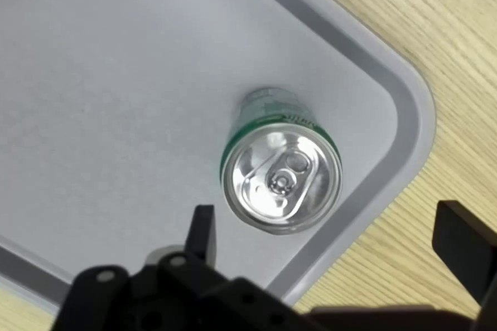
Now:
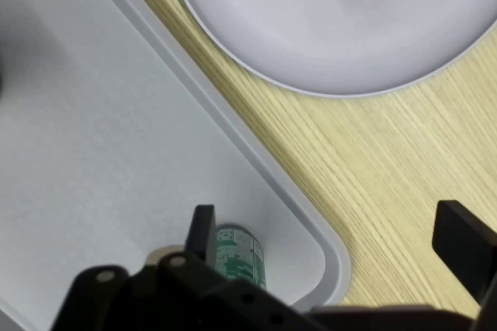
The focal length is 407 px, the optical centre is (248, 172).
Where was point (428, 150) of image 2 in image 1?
out of view
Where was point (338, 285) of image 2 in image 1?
[421, 131]
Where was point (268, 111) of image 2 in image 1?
out of view
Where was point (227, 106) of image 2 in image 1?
out of view
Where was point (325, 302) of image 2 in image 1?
[408, 160]
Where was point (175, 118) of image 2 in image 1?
out of view
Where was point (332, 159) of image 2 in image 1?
out of view
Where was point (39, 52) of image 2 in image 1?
out of view
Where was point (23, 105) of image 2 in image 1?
out of view
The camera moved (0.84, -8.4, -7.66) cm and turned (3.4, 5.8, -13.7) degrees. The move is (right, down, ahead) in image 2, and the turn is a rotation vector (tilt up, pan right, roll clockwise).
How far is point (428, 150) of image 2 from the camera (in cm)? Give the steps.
Match in image 1: out of view, so can't triangulate
Estimated depth ≈ 33.6 cm
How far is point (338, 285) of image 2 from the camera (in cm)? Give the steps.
Match in image 1: (421, 131)
Lens distortion: small
With the camera's turn undone = (421, 131) rotated by (-3.4, -5.8, 13.7) degrees = (376, 192)
Shift in y = 192 - 285 = -93 px
Pixels from centre = 192 - 172 = 20 px
Depth = (focal length × move down - pixels from centre × move ahead) / shift = (407 × (-8.4) - 20 × (-7.66)) / (-93) = (-3418.8 - (-153.2)) / (-93) = -3265.6 / (-93) = 35.1 cm
